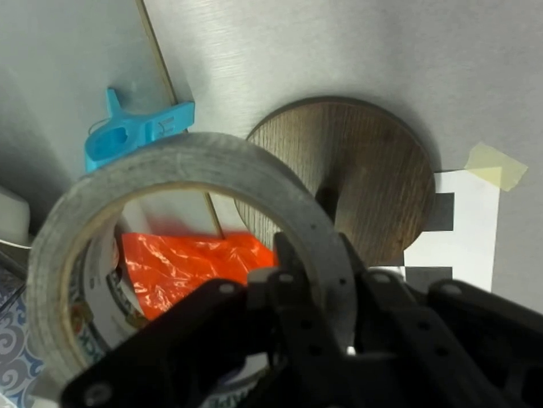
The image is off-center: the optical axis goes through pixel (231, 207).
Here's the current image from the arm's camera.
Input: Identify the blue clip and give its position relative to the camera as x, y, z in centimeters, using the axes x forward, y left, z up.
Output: [30.4, 7.4, 5.4]
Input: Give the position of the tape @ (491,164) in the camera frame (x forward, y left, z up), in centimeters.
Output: [32.0, -20.0, 3.2]
